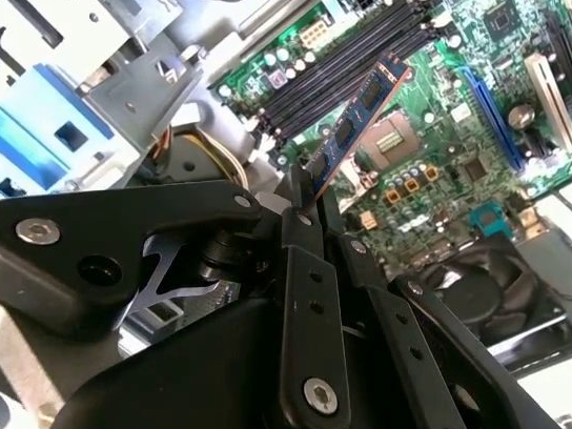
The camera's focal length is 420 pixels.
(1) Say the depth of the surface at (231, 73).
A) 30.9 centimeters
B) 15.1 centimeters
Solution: A)
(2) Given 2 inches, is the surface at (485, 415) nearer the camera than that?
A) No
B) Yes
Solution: A)
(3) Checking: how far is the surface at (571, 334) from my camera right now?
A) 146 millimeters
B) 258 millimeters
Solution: B)
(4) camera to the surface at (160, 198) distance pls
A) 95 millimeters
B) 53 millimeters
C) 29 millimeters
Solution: A)
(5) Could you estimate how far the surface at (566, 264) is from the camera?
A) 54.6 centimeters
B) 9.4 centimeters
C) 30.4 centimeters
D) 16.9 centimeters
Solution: C)
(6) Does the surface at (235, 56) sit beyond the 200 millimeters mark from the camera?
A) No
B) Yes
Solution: B)
